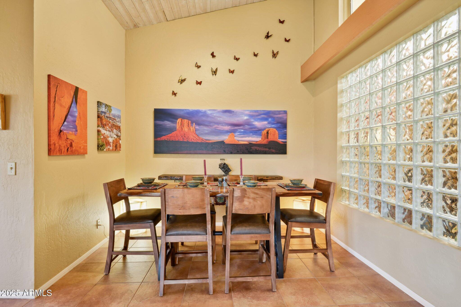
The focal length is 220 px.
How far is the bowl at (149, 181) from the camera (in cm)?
262.7
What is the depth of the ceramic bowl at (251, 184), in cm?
249.7
